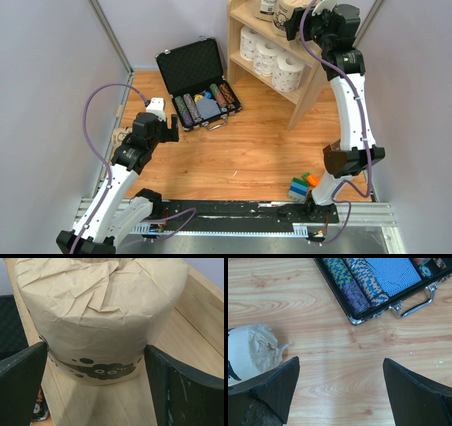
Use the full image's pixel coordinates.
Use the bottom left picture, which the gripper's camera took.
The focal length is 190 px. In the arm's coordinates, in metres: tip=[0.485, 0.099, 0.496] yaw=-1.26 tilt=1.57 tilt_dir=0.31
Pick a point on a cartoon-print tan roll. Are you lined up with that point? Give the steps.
Cartoon-print tan roll: at (98, 295)
Spot straight below the gripper: (95, 347)
Error right in the image ≈ 0.004 m
Error up in the image ≈ -0.010 m (measured parallel to the ground, though from here the point appears above the landing spot)
Image right, in the arm's axes = (cos(yaw), sin(yaw)) = (cos(-1.26), sin(-1.26)) = (0.306, -0.952)
Image up, in the arm's axes = (-sin(yaw), cos(yaw)) = (0.952, 0.306)
Move = error right × image right + error up × image up = 0.004 × (0.306, -0.952) + (-0.010) × (0.952, 0.306) = (-0.008, -0.007) m
New position = tip + move = (0.485, 0.099) + (-0.008, -0.007) = (0.477, 0.092) m
Distance to move = √((-0.008)² + (-0.007)²) = 0.011 m
Lined up (within 0.02 m)? 0.011 < 0.02, so yes
